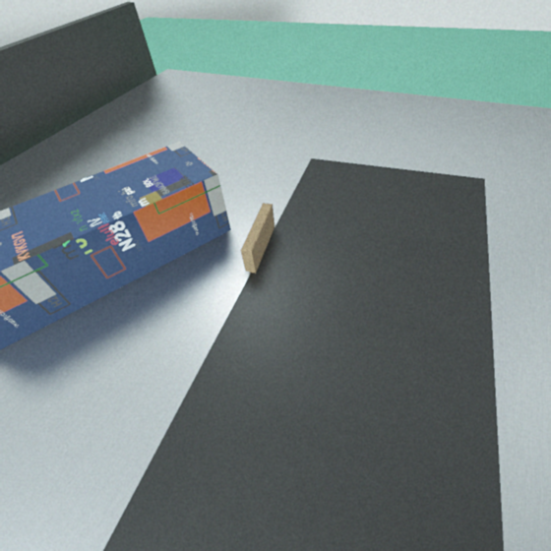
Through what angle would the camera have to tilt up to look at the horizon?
49°

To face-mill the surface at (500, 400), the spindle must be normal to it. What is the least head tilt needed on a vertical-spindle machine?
2°

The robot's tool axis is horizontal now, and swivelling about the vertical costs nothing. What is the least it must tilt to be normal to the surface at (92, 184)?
90°

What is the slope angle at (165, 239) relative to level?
90°

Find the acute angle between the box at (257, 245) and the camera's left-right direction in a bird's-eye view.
74°

